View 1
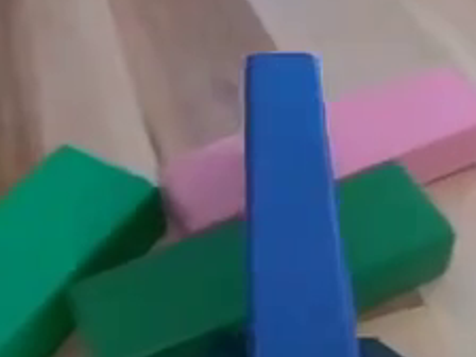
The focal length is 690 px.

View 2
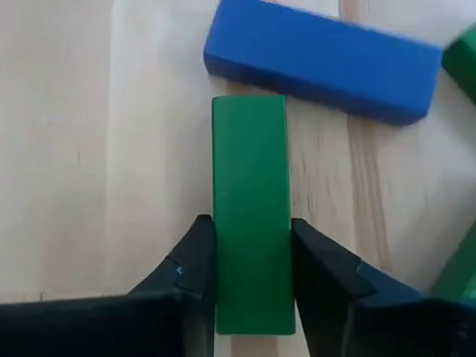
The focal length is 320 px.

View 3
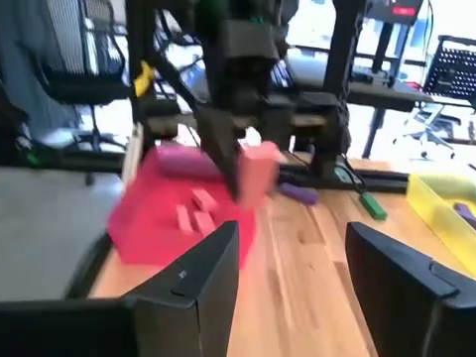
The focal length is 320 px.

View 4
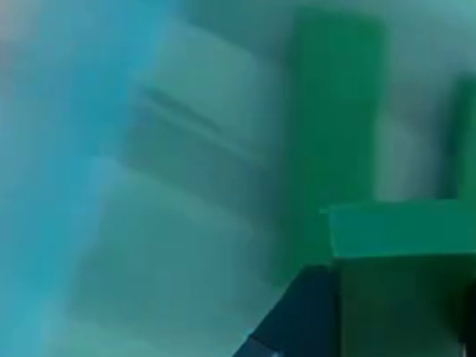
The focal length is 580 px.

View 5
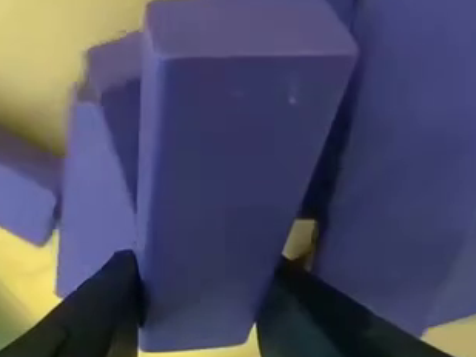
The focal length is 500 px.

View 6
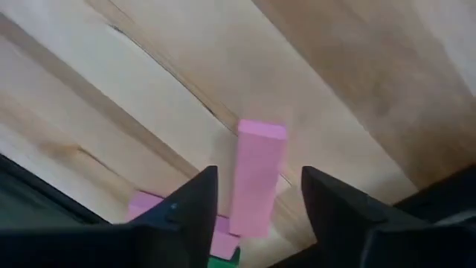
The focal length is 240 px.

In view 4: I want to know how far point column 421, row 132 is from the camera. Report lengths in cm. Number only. 17.1
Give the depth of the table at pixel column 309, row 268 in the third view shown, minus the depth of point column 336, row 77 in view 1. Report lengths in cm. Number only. 26.1
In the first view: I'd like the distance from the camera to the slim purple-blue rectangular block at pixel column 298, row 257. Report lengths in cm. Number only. 10.2
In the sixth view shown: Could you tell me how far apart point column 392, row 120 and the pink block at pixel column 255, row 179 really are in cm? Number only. 7.8
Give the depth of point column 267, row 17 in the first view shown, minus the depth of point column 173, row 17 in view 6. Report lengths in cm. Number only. 11.0
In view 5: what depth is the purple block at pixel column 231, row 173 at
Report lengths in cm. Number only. 7.4
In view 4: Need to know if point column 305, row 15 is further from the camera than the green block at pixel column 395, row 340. yes
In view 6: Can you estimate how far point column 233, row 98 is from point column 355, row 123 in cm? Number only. 6.6
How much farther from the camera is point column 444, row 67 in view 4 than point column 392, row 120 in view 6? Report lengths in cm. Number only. 4.7
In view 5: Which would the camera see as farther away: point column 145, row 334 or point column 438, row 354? point column 145, row 334
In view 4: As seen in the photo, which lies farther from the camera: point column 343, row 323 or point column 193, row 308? point column 193, row 308
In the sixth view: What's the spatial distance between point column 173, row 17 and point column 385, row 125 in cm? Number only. 11.8
